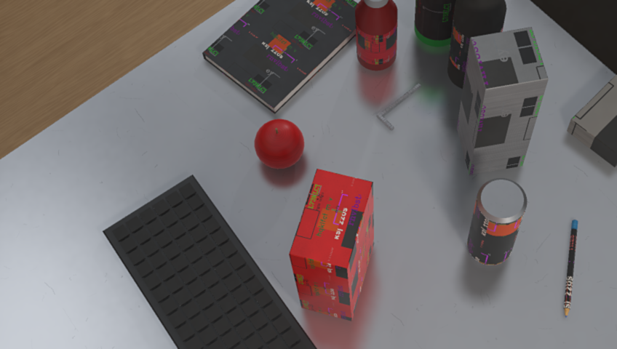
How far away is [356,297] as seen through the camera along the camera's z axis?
3.601 feet

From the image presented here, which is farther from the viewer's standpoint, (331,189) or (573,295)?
(573,295)

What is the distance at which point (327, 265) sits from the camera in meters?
0.960

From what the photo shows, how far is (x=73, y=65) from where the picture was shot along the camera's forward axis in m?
2.113

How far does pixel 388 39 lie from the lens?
1.197 m

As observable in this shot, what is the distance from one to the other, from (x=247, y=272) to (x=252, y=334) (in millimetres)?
74

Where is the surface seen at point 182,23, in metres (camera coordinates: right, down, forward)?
(-0.282, -0.338, 2.142)

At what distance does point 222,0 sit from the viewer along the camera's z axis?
2.163m

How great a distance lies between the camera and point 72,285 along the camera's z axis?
115.0 cm

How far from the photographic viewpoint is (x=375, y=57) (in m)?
1.226

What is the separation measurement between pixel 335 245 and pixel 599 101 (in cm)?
42.5

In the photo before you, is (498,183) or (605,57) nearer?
(498,183)

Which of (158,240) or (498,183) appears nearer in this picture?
(498,183)

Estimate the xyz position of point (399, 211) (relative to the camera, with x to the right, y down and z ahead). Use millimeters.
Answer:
(110, 45, 1163)

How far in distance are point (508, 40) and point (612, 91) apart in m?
0.233

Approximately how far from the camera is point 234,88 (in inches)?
49.47

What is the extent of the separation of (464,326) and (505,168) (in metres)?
0.208
